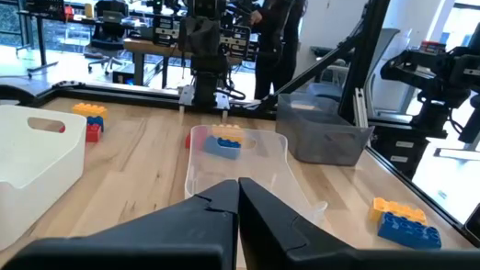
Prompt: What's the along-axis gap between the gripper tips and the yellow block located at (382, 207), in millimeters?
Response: 260

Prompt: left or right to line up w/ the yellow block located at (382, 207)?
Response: right

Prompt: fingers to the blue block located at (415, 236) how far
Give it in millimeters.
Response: 360

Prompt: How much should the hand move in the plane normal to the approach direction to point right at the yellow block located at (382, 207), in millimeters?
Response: right: 232, down: 174

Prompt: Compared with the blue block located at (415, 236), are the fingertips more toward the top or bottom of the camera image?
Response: top

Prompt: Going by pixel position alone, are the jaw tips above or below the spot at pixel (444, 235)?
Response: above

